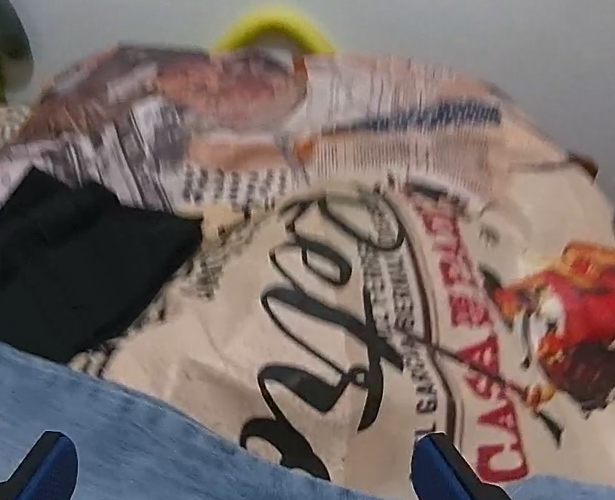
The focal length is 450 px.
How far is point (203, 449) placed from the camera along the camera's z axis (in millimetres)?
197

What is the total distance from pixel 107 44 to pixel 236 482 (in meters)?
1.477

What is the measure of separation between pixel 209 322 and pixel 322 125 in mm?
336

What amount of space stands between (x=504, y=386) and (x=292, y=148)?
1.147 feet

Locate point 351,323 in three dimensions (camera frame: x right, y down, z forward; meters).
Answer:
(0.026, 0.041, 0.253)

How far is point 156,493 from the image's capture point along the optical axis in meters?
0.179

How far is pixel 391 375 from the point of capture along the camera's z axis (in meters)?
0.235

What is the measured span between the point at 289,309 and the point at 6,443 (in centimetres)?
17.0

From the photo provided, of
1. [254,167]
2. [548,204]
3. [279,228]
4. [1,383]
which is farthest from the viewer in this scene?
[254,167]

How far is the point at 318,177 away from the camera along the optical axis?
0.490m

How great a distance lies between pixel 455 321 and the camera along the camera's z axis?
279 millimetres

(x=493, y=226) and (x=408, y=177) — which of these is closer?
(x=493, y=226)

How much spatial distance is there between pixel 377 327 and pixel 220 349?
3.60 inches

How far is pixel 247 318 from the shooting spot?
0.816 feet

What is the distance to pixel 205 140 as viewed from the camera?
1.663 feet

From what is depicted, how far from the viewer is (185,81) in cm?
56.2

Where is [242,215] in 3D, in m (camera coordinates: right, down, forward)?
(-0.065, -0.036, 0.452)

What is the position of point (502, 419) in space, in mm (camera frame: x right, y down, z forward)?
(120, 96, 239)

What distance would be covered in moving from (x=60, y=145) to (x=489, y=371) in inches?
20.63

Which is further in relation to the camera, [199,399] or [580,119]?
[580,119]

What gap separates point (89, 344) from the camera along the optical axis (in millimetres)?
289

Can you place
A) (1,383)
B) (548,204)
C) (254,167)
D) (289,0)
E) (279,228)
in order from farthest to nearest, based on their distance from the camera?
(289,0), (254,167), (548,204), (279,228), (1,383)

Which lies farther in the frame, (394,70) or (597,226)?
(394,70)
